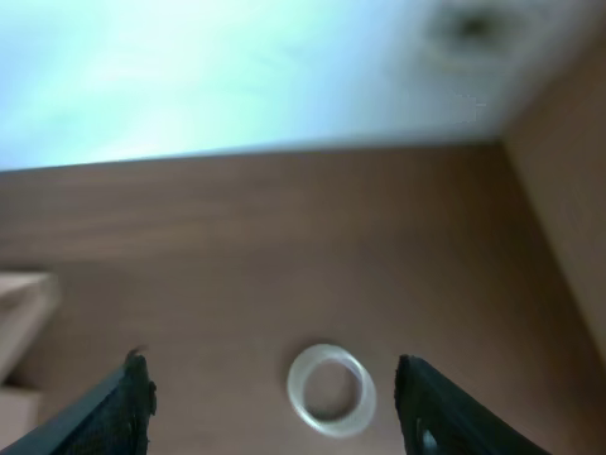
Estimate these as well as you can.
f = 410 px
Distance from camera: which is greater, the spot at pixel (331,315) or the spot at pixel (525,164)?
spot at pixel (525,164)

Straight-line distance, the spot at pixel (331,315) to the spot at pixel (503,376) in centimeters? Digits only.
23.2

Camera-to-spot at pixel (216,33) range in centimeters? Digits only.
42.9

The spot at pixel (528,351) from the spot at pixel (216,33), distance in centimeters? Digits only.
55.3

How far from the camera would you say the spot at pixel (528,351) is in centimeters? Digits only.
55.9

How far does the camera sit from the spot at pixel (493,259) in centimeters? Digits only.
61.1

